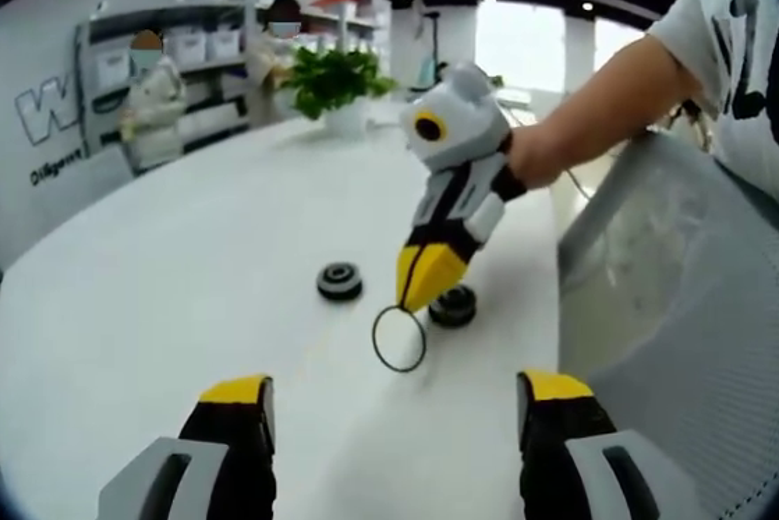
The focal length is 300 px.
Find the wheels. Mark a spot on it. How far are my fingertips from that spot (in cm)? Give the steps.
Where the fingertips would meet: pixel (400, 379), depth: about 11.6 cm
Wheels: pixel (340, 279), depth: about 26.3 cm
Forward = object depth - fingertip depth = 26.3 - 11.6 = 14.7 cm
Right of the fingertips: about -5.0 cm
Down from the fingertips: about -2.4 cm
Total distance = sqrt(forward^2 + right^2 + down^2) = sqrt(14.7^2 + (-5.0)^2 + (-2.4)^2) = 15.7 cm
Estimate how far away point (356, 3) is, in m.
3.169
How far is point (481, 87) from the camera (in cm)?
19.4
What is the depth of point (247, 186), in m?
0.538
